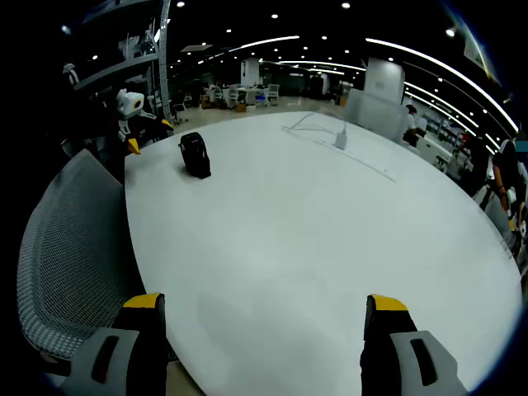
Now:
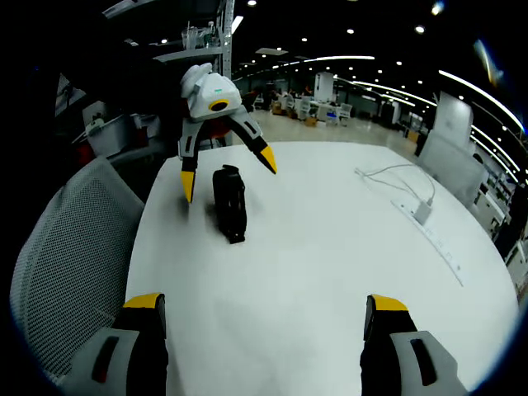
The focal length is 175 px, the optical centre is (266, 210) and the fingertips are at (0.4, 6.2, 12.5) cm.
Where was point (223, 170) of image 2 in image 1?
[188, 137]
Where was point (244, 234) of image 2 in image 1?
[209, 171]
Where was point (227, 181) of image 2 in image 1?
[192, 146]
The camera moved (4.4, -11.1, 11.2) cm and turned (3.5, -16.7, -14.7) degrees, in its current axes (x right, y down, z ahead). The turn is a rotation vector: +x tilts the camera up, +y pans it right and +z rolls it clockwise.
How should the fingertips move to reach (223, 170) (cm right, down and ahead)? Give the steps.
In image 1: (188, 137)
Lens distortion: too large to triangulate
Estimated depth ≈ 26.9 cm
Right of the camera ≈ -6.9 cm
Down from the camera ≈ -6.4 cm
Offset = (right, down, depth) - fingertips = (-6.9, -6.4, 26.9) - (0.4, 6.2, 12.5) = (-7.3, -12.6, 14.4) cm
Is that point where the fingertips would close? no
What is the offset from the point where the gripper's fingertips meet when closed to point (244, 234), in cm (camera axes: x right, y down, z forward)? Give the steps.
In image 1: (209, 171)
Lens distortion: too large to triangulate
Estimated depth ≈ 25.8 cm
Right of the camera ≈ -3.4 cm
Down from the camera ≈ 3.7 cm
Offset = (right, down, depth) - fingertips = (-3.4, 3.7, 25.8) - (0.4, 6.2, 12.5) = (-3.8, -2.5, 13.3) cm
Is that point where the fingertips would close? no
